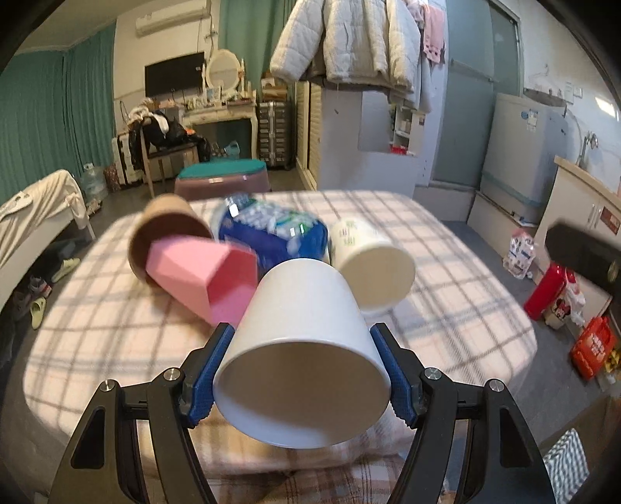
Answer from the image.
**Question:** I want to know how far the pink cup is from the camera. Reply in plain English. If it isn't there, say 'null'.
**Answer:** Depth: 15.4cm.

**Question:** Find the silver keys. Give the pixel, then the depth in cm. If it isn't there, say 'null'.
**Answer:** null

